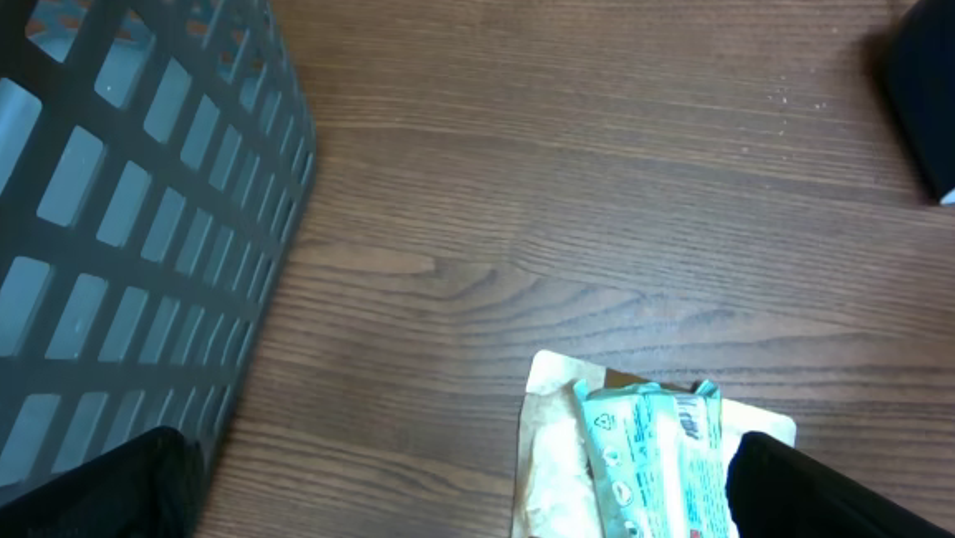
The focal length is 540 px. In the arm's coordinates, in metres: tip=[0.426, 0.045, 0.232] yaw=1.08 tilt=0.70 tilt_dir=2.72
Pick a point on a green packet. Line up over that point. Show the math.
Green packet: pixel (652, 426)
Where the gripper would land: (471, 421)
Error right in the image ≈ 0.097 m
Error up in the image ≈ -0.001 m
Image right, in the arm's axes = (cos(yaw), sin(yaw)) = (cos(1.08), sin(1.08)) = (0.471, 0.882)
Image up, in the arm's axes = (-sin(yaw), cos(yaw)) = (-0.882, 0.471)
Move = error right × image right + error up × image up = 0.097 × (0.471, 0.882) + (-0.001) × (-0.882, 0.471) = (0.047, 0.085) m
New position = tip + move = (0.426, 0.045) + (0.047, 0.085) = (0.473, 0.130) m
Distance to move = √(0.047² + 0.085²) = 0.097 m
Lined up already (within 0.02 m)? 0.097 ≥ 0.02, so no
